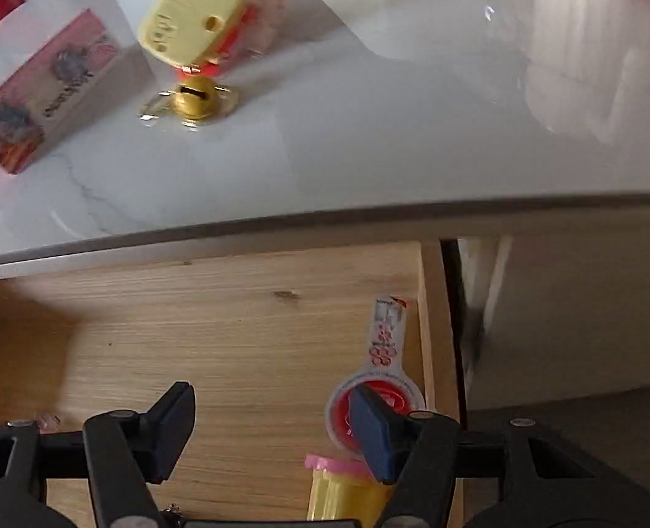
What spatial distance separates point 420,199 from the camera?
167 mm

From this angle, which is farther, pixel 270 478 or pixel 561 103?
pixel 270 478

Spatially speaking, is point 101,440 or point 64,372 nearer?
point 101,440

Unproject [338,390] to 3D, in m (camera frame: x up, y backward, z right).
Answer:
(-0.079, -0.284, 0.009)

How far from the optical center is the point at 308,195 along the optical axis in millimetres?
179

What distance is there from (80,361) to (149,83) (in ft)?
0.778

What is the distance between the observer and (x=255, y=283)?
1.083ft

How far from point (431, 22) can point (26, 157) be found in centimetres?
27.2

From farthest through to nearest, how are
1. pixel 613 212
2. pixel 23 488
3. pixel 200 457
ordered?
pixel 200 457 > pixel 613 212 > pixel 23 488

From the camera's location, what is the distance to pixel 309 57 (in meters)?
0.242

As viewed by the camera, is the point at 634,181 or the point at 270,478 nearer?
the point at 634,181

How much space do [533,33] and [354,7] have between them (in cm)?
11.7

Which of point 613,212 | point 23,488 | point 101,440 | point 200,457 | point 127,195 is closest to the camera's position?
point 23,488

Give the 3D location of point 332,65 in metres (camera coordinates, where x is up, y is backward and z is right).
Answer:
(0.106, -0.232, 0.006)

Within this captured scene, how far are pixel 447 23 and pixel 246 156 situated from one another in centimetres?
14.8

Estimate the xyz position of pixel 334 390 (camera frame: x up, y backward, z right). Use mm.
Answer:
(-80, -286, 7)

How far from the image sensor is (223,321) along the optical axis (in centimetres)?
33.9

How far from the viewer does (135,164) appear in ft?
0.722

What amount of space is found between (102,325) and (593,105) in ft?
1.276

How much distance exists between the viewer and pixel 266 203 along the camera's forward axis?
0.182m

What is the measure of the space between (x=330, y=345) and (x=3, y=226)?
22.5cm

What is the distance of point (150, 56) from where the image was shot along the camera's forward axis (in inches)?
11.79

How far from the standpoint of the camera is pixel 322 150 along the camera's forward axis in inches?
7.59
